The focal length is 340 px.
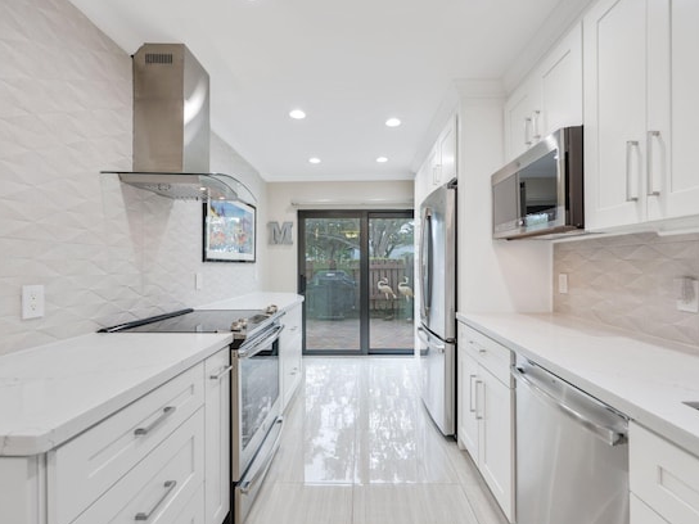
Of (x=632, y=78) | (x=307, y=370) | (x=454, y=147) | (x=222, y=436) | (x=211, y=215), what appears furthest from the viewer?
(x=307, y=370)

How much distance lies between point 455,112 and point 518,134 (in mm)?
537

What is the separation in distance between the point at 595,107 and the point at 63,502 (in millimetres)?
2141

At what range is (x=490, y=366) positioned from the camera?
1.75 meters

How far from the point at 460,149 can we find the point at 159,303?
2217 millimetres

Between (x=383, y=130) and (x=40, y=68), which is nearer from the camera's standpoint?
(x=40, y=68)

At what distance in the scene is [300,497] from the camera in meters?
1.84

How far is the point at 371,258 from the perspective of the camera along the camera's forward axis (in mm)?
4687

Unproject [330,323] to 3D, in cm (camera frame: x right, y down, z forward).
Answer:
(-26, 86, 478)

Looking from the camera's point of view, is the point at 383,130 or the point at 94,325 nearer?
the point at 94,325

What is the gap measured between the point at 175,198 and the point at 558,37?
7.76ft

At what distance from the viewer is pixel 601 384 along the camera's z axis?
3.08ft

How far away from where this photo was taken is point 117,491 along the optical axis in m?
0.89

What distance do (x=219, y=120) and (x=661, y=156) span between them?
2.90 m

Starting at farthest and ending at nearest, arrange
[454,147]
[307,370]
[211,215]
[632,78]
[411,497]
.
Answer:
1. [307,370]
2. [211,215]
3. [454,147]
4. [411,497]
5. [632,78]

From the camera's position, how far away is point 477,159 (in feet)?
7.58

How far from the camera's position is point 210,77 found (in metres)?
2.19

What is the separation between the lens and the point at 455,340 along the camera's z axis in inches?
92.7

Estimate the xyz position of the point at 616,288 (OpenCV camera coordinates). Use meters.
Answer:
(1.36, 0.13, 1.70)

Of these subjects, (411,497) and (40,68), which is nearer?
(40,68)

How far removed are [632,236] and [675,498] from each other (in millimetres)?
1253

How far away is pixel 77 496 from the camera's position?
0.76m

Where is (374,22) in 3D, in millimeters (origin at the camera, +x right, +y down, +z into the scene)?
(129, -1220, 1715)
